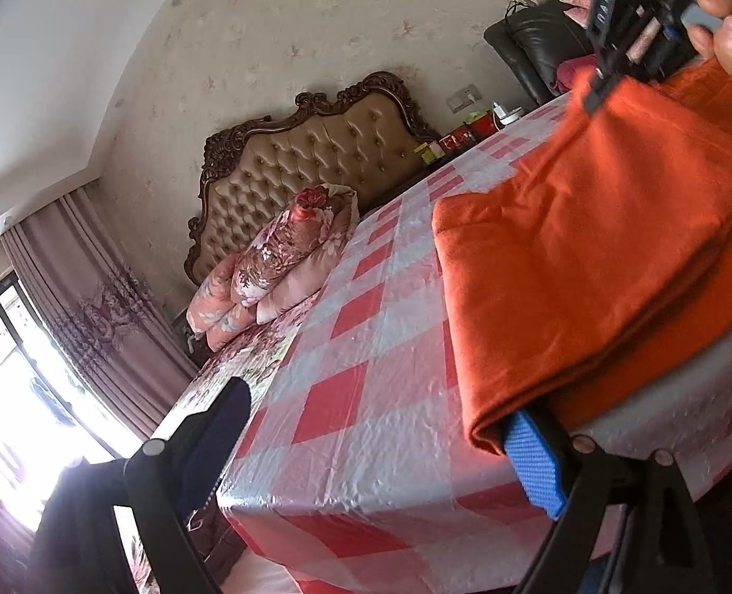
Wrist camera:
Depth estimate for the point at (327, 398), please. Tell me briefly.
Answer:
It's 20.6 cm away.
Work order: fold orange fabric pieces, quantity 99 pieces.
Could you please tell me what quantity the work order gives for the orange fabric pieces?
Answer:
The work order gives a quantity of 99 pieces.
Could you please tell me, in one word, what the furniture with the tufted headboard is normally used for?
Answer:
Sleeping
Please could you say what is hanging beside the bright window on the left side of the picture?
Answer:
A mauve-grey curtain
Is the tufted headboard seen at (319, 154) more distant from the camera than 90 cm?
Answer:
yes
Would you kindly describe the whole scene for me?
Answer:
The tilted view shows a bedroom with a carved, tufted headboard and floral pillows beside a surface covered in a red and white checkered plastic cloth. Gripper jaws are in the foreground, and a folded piece of orange fabric lies over the checkered cloth. Bright light comes in from the left.
